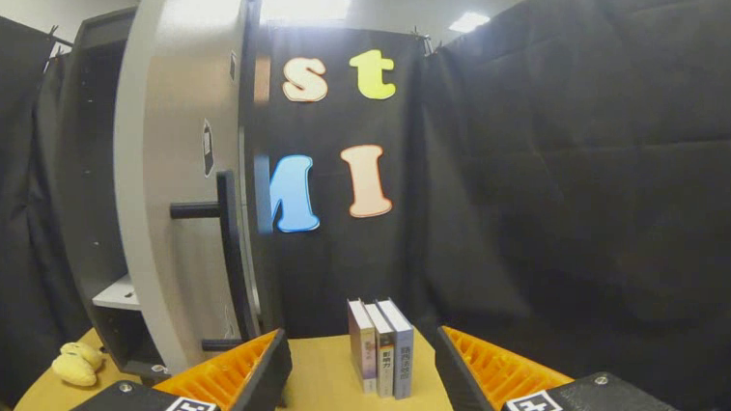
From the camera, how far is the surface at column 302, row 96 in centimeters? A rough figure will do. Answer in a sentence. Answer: It's 113 cm away.
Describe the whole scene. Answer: A light wooden tabletop holds three books standing side by side, a small yellow object at the left, and a tall grey cabinet with its door open. Black curtains surround the table, with large colourful letters fixed to the one at the back. Two orange gripper fingers reach in from the bottom of the view.
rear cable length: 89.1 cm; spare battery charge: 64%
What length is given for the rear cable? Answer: The rear cable is listed as 89.1 cm long.
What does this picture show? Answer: A gripper with orange fingers faces three upright books on a yellowish tabletop, with an open cabinet door to the left and colourful letters on a black curtain behind.
